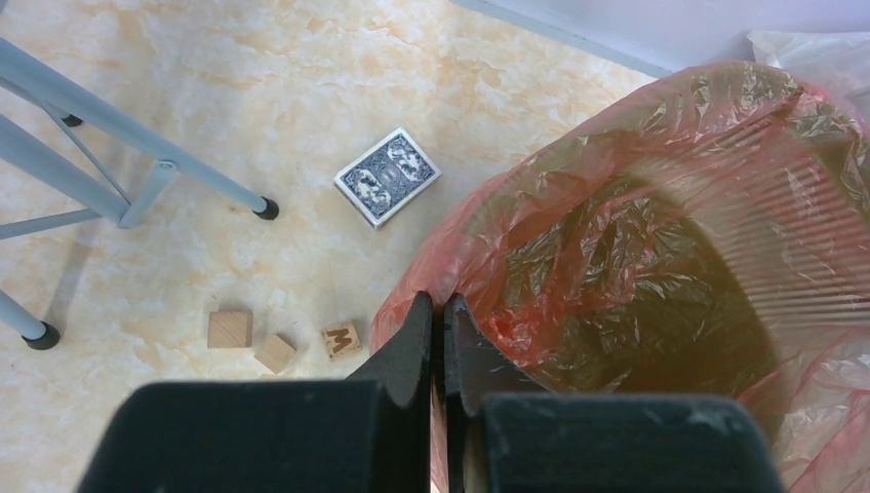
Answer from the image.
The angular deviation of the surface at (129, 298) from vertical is 90°.
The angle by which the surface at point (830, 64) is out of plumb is 40°.
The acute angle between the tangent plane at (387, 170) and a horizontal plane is 1°.
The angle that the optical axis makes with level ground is 72°.
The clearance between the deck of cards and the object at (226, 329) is 13.3 cm.
